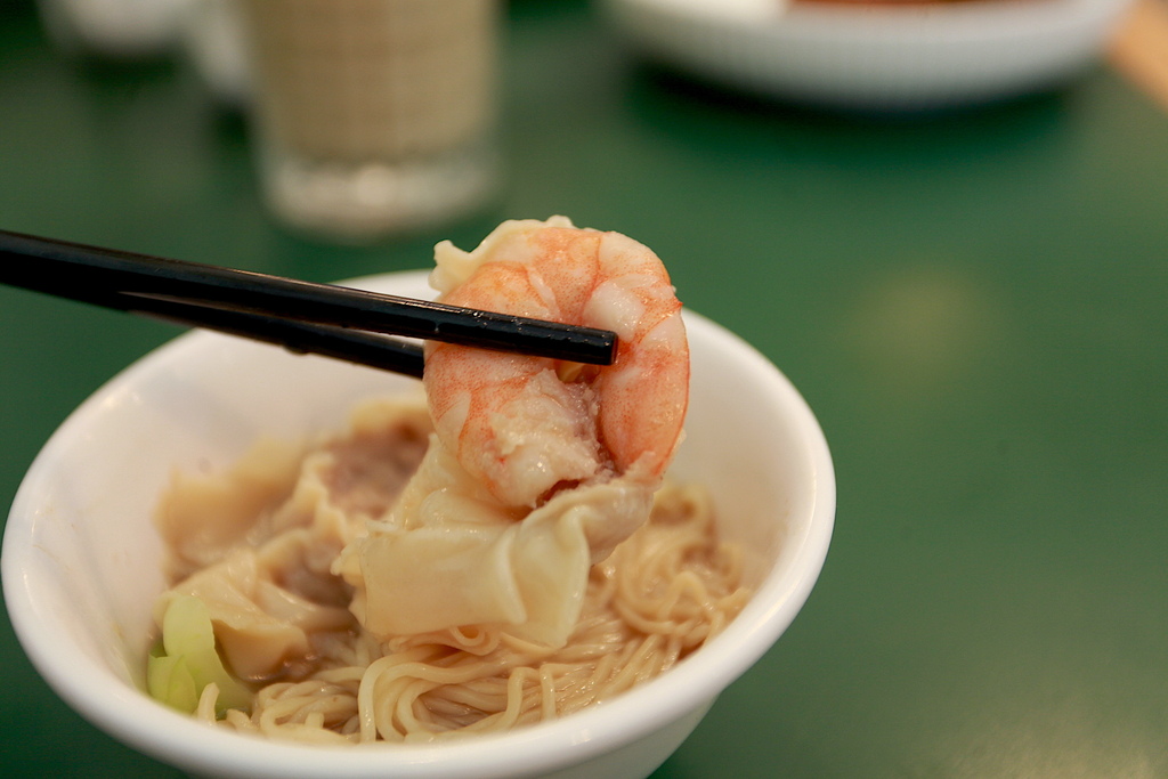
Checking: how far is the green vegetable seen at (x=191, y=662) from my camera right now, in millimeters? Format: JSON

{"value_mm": 215}

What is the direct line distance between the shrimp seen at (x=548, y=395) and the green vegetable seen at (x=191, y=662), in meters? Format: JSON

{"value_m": 0.065}

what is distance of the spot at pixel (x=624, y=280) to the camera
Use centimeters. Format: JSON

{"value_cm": 21.0}

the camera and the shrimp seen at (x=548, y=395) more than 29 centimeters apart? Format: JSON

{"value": false}

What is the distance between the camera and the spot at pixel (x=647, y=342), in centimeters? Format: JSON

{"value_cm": 20.4}

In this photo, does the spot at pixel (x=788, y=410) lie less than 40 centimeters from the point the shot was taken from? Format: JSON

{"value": true}

